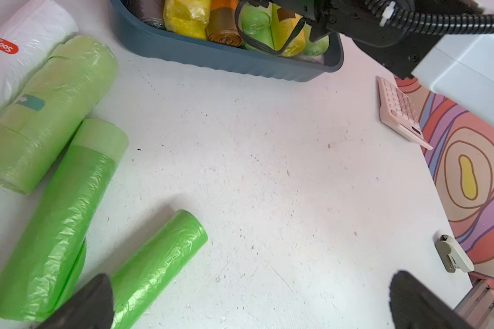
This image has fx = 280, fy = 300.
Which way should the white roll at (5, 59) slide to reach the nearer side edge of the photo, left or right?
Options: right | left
left
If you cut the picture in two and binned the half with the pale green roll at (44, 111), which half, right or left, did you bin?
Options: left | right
left
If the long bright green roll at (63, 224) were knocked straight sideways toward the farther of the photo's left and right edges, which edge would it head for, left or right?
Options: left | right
right
